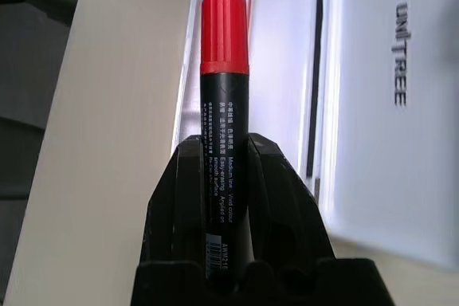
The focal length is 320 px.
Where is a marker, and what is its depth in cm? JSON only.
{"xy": [224, 43], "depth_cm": 11.2}
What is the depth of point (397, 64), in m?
0.15
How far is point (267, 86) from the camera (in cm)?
20.3
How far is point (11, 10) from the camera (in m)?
0.89
